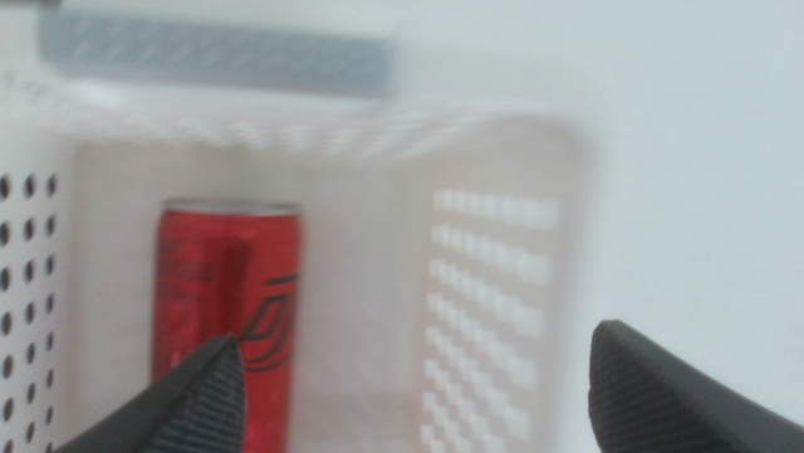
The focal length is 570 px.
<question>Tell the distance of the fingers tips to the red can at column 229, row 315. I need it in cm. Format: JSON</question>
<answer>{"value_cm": 11.8}</answer>
